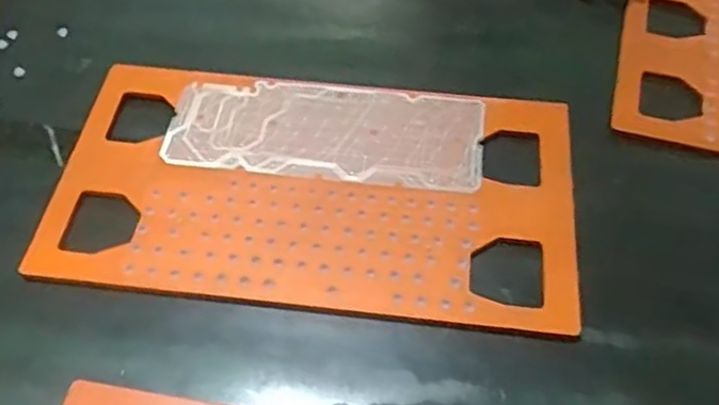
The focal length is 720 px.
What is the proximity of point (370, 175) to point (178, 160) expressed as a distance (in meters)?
0.170

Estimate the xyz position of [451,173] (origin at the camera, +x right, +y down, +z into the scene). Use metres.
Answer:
(0.080, -0.025, 0.621)

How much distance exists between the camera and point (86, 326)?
1.811ft

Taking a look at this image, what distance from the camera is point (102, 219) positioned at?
0.596 m

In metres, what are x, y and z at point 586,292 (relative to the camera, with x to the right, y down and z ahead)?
(0.182, 0.072, 0.578)

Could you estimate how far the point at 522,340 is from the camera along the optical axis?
21.37 inches

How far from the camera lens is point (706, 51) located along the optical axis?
0.695m

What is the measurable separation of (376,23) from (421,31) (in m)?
0.052

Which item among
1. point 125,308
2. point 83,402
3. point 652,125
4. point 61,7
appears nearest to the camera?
point 83,402

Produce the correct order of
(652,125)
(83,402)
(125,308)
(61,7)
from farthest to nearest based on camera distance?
(61,7), (652,125), (125,308), (83,402)

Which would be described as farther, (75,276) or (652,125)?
(652,125)

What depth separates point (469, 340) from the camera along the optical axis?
542 mm

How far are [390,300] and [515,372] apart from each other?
0.107 m

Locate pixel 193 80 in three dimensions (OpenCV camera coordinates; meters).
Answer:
(-0.158, -0.116, 0.682)

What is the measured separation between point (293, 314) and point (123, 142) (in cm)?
23.2

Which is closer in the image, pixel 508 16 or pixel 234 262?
pixel 234 262

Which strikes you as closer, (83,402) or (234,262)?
(83,402)

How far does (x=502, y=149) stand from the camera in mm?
637

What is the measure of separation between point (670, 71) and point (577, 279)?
0.836 feet

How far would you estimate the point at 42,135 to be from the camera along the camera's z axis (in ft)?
2.173

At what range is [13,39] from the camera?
2.391 feet

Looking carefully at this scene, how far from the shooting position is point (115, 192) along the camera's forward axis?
612mm

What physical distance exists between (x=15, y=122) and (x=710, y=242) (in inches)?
24.68
